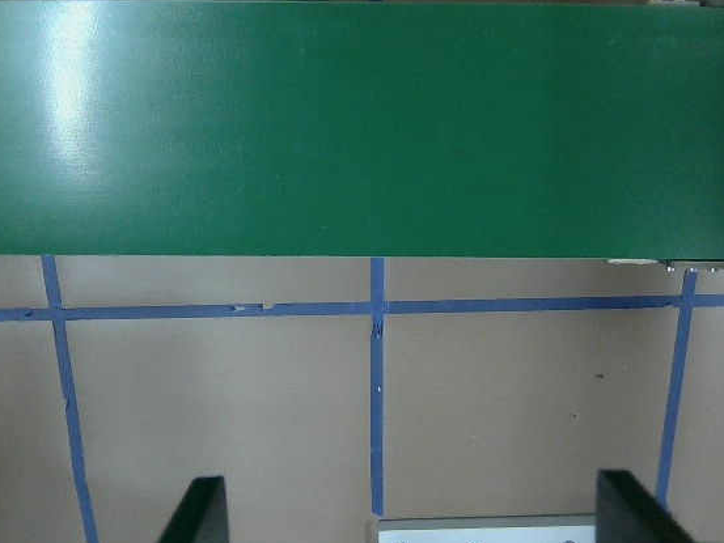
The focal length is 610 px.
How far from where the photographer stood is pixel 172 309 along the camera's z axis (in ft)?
1.521

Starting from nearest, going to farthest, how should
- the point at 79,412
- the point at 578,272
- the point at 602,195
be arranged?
the point at 602,195
the point at 578,272
the point at 79,412

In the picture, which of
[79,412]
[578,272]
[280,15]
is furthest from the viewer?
[79,412]

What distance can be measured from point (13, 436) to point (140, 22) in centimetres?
35.1

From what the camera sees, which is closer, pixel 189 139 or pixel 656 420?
pixel 189 139

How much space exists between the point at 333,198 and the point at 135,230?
12.3cm

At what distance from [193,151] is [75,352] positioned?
0.214 metres

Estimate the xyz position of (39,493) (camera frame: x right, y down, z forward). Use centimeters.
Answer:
(-27.0, 18.7, 51.0)

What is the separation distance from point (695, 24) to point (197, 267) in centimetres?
36.3

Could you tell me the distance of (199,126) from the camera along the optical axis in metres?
0.358

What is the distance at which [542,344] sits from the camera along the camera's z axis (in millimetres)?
472

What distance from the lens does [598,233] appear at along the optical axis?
37.3 centimetres

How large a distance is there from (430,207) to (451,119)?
5.3 cm

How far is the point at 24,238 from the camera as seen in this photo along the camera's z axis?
374 millimetres

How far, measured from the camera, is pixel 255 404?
48.7cm

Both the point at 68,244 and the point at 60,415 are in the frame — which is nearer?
the point at 68,244

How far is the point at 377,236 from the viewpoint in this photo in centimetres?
37.2

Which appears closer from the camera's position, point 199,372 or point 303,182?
point 303,182

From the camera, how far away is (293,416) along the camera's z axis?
0.489m

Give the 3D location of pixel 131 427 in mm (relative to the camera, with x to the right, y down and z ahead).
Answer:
(-186, 126, 492)

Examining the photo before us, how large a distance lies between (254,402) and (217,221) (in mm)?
178

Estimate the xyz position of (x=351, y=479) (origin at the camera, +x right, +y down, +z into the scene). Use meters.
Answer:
(-0.009, 0.173, 0.506)

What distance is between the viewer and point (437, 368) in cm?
47.8
